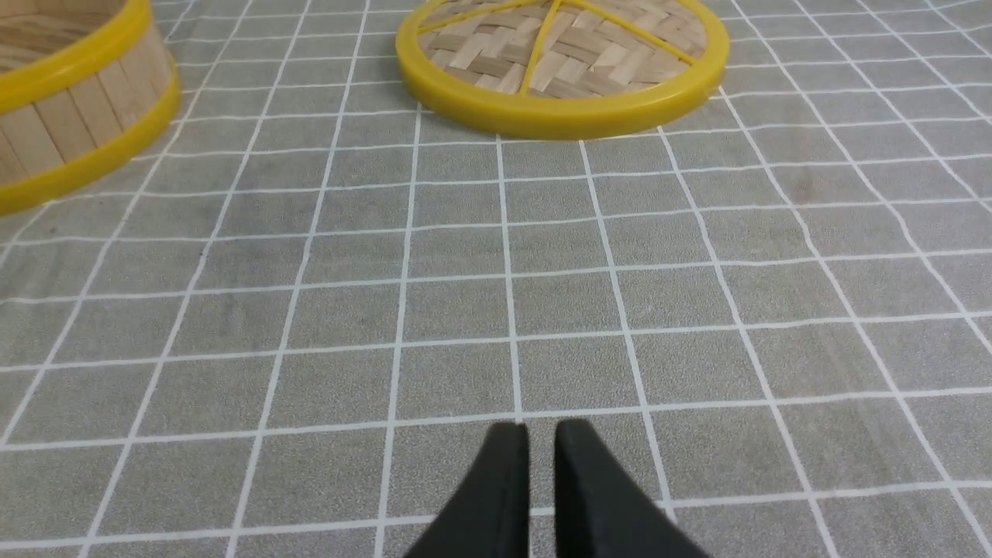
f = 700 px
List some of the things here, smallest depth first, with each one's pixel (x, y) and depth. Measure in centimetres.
- round wooden basket: [86, 86]; 37.1 cm
- round woven basket lid: [542, 69]; 41.9 cm

